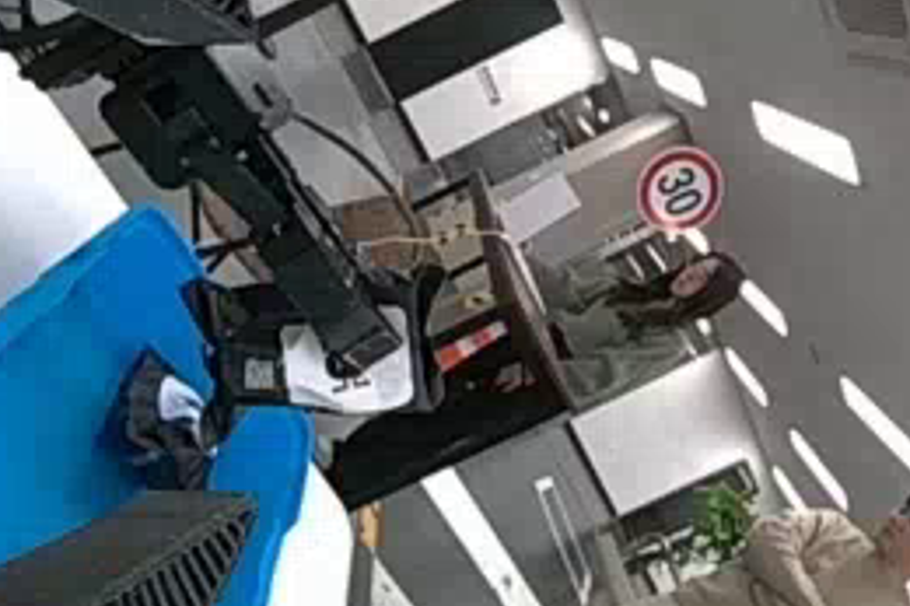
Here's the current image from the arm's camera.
- What's the actual width across the round sign (meters)? Reply in plain English.
- The true width of the round sign is 0.4 m.
